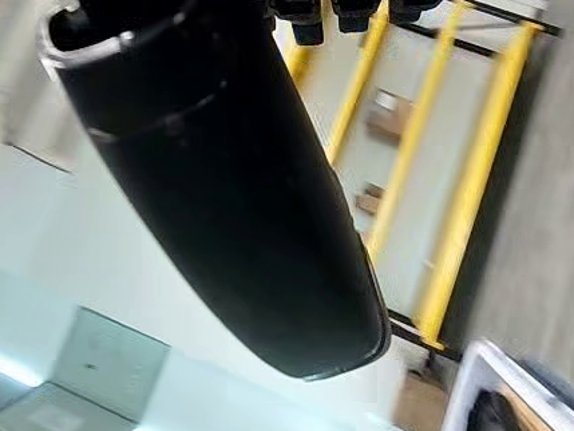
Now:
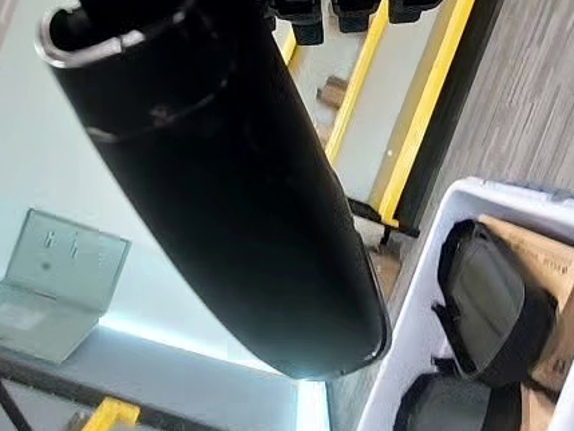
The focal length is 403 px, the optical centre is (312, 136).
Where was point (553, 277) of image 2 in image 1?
out of view
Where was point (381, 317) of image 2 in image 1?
on the gripper
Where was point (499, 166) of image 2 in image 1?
[543, 292]
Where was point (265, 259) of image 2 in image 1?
on the gripper
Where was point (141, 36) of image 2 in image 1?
on the gripper
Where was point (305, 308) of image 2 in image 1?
on the gripper
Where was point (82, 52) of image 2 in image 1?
on the gripper
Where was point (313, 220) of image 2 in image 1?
on the gripper
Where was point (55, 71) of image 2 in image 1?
on the gripper
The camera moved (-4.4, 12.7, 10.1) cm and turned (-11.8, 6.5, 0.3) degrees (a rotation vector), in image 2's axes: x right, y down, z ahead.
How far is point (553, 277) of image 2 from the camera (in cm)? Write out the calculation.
In image 1: out of view, so can't triangulate
Depth: about 41.3 cm
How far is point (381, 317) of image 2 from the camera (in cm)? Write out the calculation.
In image 1: it moves with the camera, so can't triangulate
Depth: about 10.2 cm
